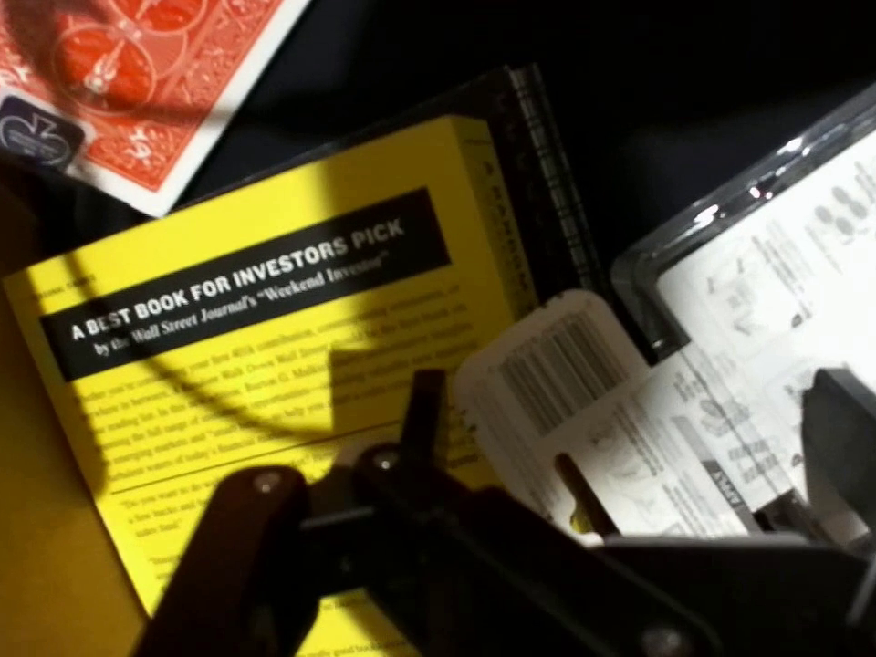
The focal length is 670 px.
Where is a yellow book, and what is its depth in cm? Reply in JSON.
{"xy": [255, 382], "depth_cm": 18.3}
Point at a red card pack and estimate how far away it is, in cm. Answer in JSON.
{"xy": [130, 82], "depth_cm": 19.1}
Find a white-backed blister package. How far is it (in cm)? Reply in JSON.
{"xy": [858, 246], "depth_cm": 16.7}
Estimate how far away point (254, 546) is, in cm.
9.3
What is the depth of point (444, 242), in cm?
16.7
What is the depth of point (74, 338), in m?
0.19
